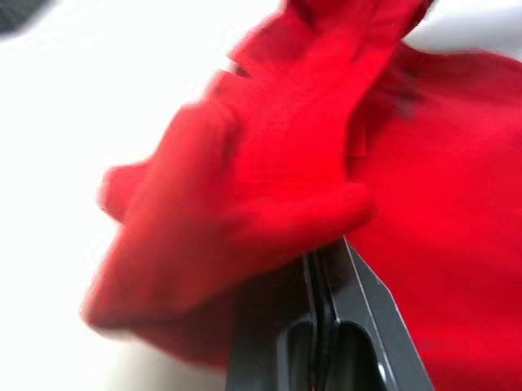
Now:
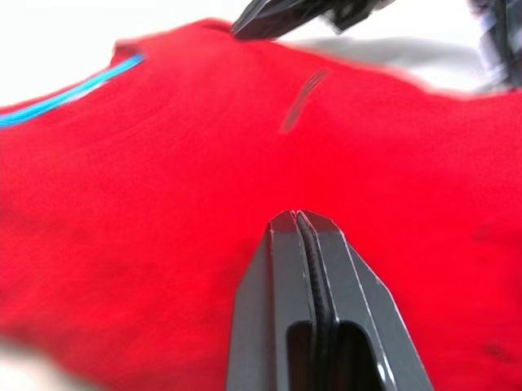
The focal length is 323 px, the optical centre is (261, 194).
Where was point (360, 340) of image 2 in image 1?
on the gripper
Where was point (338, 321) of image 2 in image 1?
on the gripper
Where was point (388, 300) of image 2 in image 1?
on the gripper
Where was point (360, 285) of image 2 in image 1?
on the gripper
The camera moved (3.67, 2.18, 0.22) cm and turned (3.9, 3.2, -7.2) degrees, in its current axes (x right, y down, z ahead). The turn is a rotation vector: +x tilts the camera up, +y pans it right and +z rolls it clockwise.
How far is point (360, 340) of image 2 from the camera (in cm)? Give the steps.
In image 1: it moves with the camera, so can't triangulate
Estimated depth: about 5.6 cm
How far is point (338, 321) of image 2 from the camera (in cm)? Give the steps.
In image 1: it moves with the camera, so can't triangulate
Estimated depth: about 5.6 cm
